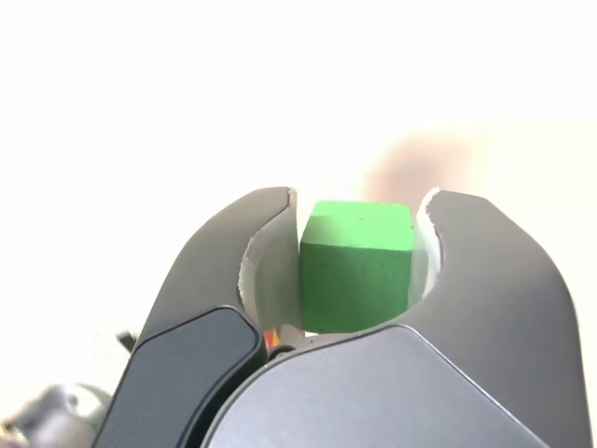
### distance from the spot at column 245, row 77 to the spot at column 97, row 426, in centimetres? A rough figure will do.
Estimated: 40 centimetres.

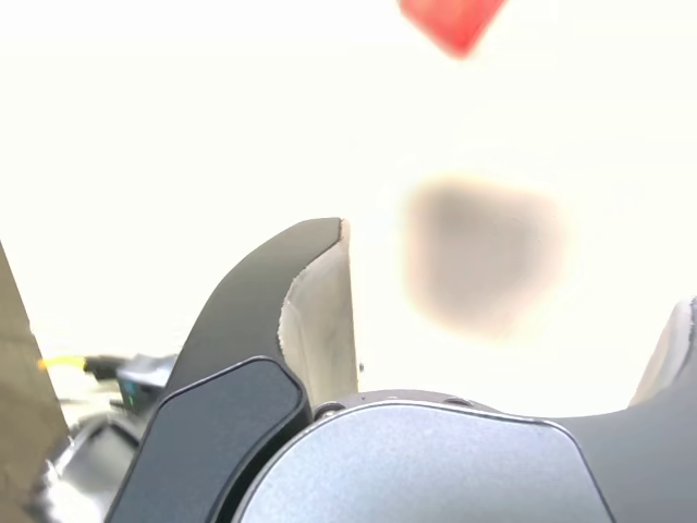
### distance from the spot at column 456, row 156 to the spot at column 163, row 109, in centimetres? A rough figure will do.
Estimated: 18 centimetres.

